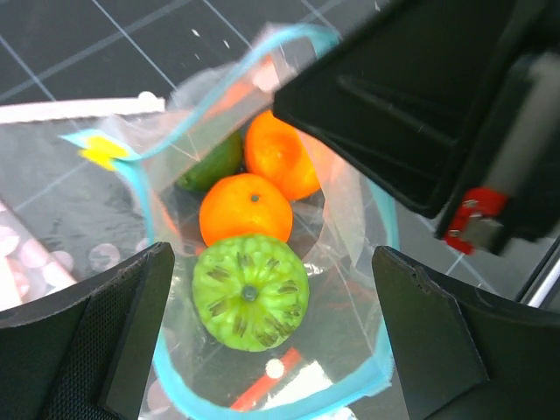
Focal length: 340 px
The green fruit at (x=249, y=279), left of the hand or right of it? Tell me briefly.
=> Left, as far as I can tell.
Along the gripper's pointing direction, how far is the fingertip plane from the green fruit at (x=249, y=279) in m? Tell me briefly.
=> The green fruit at (x=249, y=279): 0.028 meters.
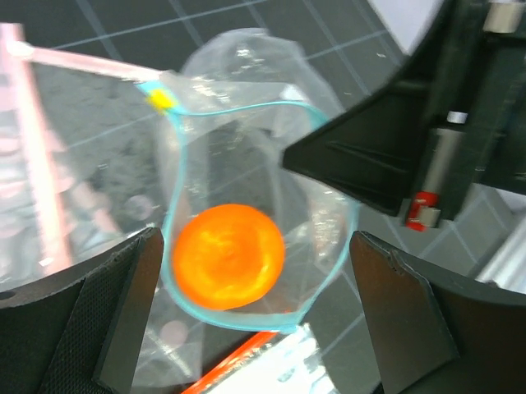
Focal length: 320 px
The pink strip at (x=43, y=176), left of the hand or right of it? Tell me briefly.
=> Left, as far as I can tell.
Along the gripper's pointing direction, how far is the fingertip plane from the pink strip at (x=43, y=176) in m? Tell me briefly.
=> The pink strip at (x=43, y=176): 0.111 meters.
